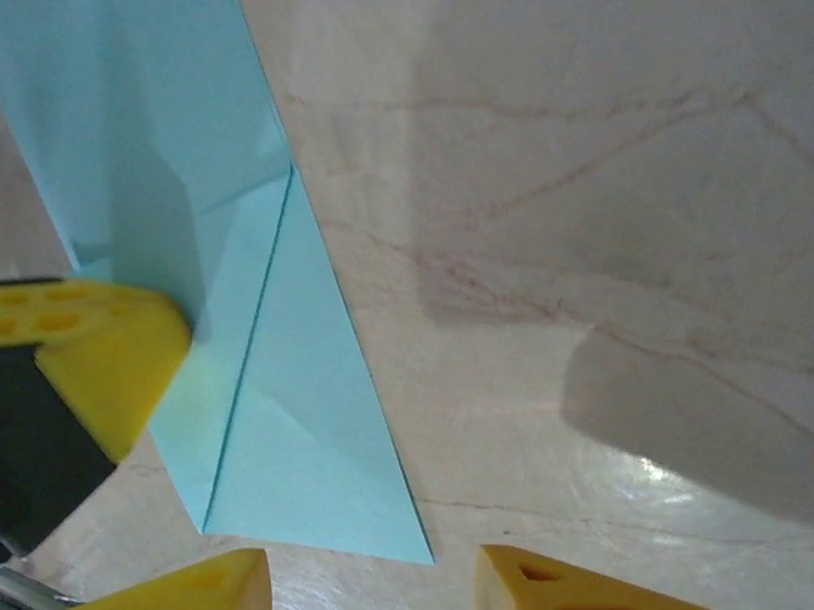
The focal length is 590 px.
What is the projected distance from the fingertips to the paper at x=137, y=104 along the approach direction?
Approx. 0.086 m.
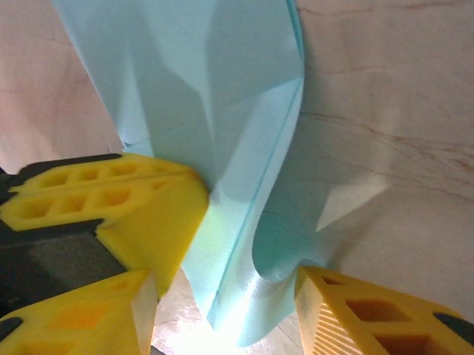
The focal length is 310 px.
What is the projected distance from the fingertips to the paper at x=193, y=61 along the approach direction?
Approx. 0.033 m.
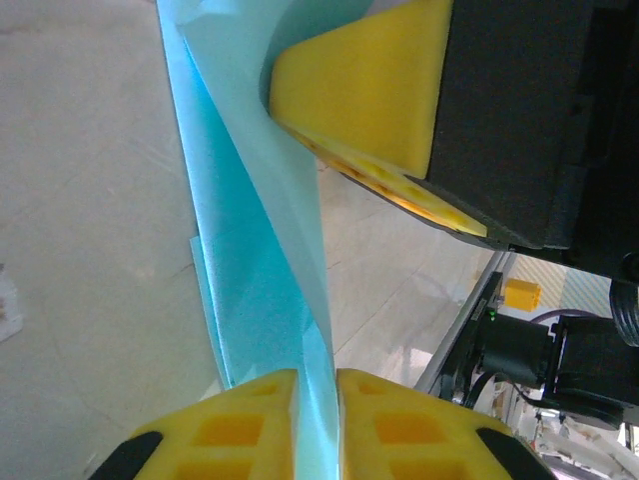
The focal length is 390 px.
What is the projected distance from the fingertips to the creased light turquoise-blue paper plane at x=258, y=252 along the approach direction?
Approx. 0.022 m.
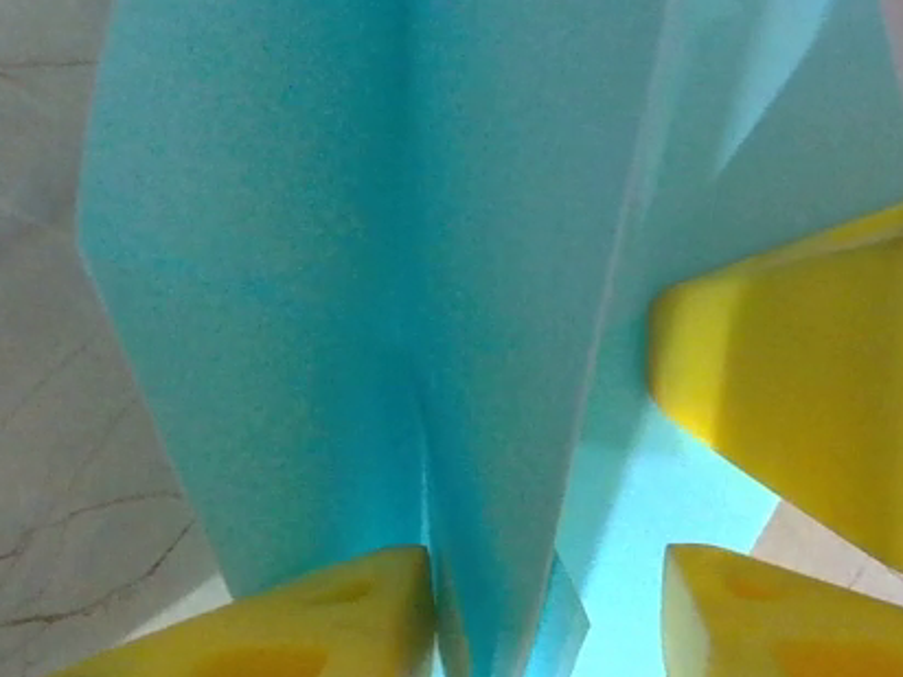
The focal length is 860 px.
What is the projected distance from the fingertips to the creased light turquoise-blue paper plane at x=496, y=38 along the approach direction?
Approx. 0.030 m.
